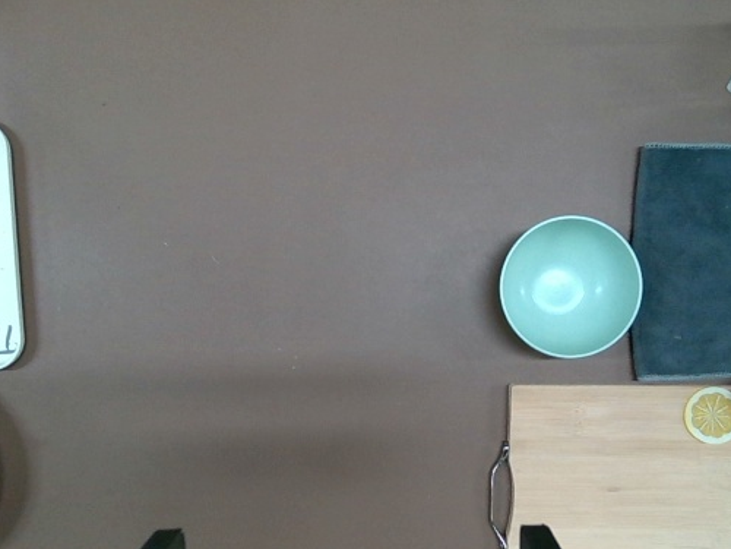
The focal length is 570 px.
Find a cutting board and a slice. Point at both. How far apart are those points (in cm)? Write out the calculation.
Cutting board: pixel (641, 501), depth ~ 57.7 cm
Slice: pixel (712, 410), depth ~ 56.9 cm
Difference across the image ~ 11.7 cm
Depth difference = 57.7 - 56.9 = 0.8 cm
Distance = sqrt(difference across the image**2 + depth difference**2) = sqrt(11.7**2 + 0.8**2) = 11.7 cm
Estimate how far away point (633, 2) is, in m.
0.568
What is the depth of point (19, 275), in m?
0.600
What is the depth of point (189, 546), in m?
0.604
